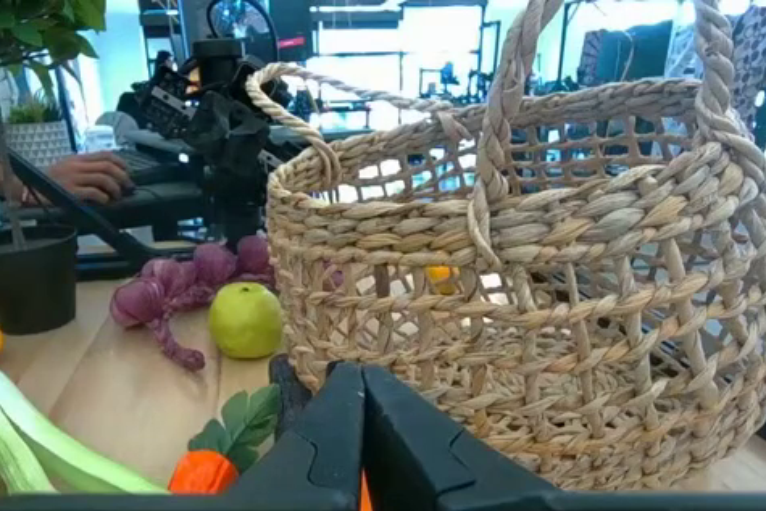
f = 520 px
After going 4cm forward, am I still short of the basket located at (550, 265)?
Yes
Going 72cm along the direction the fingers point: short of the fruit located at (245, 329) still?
No
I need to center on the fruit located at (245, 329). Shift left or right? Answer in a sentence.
To grasp the fruit located at (245, 329), the jaws have to slide left.
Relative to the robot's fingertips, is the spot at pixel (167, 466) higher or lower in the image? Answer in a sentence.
The spot at pixel (167, 466) is lower in the image.
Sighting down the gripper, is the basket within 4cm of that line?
No
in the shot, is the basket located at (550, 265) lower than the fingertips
No.
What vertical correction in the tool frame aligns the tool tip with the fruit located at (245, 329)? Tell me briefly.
The gripper should go 14.9cm down.
